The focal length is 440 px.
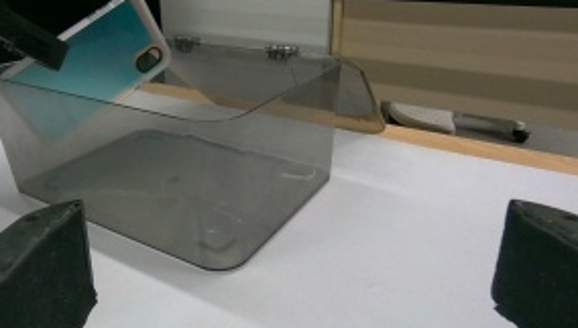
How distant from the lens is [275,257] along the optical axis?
0.919 feet

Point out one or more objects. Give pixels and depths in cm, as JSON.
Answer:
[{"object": "box", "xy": [171, 178], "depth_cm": 24.7}, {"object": "phone", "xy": [98, 49], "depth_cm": 37.1}]

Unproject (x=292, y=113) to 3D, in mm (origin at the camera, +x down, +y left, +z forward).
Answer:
(-31, -1, 278)

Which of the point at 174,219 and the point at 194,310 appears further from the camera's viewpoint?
the point at 174,219

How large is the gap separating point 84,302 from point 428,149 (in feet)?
1.306

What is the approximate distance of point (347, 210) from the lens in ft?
1.096

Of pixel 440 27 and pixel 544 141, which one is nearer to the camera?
pixel 440 27

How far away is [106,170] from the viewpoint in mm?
272

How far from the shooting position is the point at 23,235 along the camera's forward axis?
2.75 inches

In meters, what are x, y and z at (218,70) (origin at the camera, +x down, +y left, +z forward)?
(-0.087, 0.066, 0.412)

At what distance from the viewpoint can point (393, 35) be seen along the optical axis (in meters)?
1.437

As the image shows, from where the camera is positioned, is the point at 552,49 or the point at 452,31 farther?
the point at 452,31

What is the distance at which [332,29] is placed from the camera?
1506 millimetres

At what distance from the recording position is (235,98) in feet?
1.377

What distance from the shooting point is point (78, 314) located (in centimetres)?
8.0

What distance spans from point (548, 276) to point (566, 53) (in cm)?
137.4

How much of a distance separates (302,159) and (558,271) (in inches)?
9.18

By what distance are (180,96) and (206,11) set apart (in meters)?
1.347
